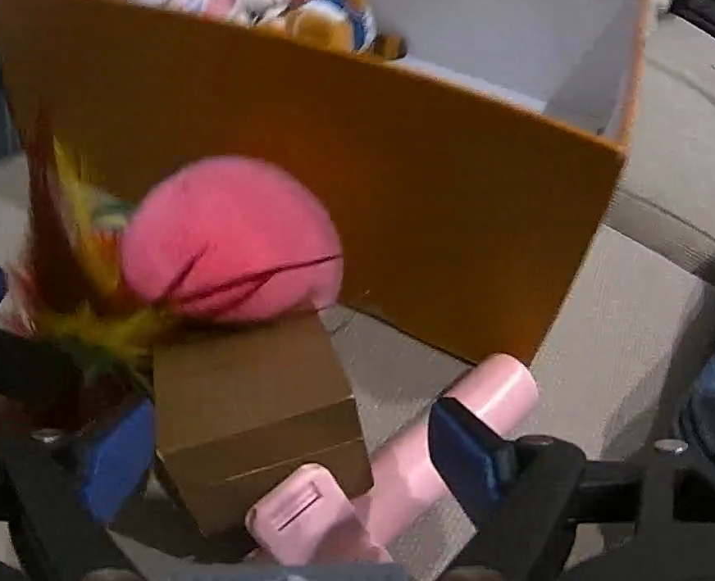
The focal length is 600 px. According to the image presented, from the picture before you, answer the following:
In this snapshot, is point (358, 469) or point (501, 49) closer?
point (358, 469)

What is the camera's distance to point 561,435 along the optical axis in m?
0.23

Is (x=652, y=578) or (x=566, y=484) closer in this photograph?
(x=652, y=578)

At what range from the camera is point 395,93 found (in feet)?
0.57

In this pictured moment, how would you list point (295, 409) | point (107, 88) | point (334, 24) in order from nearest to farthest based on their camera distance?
point (295, 409) → point (107, 88) → point (334, 24)

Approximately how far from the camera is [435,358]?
9.77 inches

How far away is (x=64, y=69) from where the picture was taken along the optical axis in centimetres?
24.4

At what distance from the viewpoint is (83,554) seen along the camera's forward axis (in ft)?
0.20

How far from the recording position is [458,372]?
0.24m

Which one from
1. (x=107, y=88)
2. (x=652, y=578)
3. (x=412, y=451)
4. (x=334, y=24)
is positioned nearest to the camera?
(x=652, y=578)

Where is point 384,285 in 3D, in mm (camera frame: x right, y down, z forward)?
(10, -2, 237)

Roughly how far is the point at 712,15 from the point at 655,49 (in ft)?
0.45

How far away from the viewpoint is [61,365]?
16.8 cm

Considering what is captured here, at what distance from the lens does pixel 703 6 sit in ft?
1.64

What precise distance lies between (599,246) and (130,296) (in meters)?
0.24

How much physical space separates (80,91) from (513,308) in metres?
0.21

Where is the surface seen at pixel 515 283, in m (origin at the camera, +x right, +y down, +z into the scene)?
(0.053, -0.002, 0.203)

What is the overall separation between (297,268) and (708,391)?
5.78 inches

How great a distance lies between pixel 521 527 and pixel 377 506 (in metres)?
0.12

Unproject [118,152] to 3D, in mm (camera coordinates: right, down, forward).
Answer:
(-110, -64, 266)

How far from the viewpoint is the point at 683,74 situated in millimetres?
429

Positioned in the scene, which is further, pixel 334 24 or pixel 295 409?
pixel 334 24

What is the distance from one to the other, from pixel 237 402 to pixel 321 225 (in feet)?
0.24
